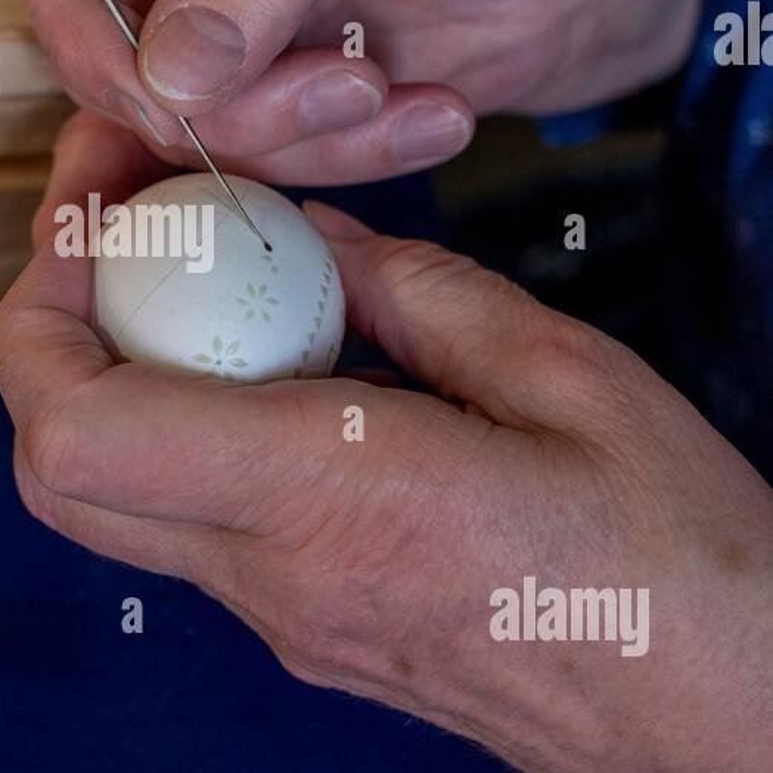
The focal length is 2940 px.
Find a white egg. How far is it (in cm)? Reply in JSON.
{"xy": [220, 292], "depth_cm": 49.9}
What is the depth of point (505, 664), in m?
0.494
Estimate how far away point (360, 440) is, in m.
0.487
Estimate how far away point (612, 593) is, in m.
0.493
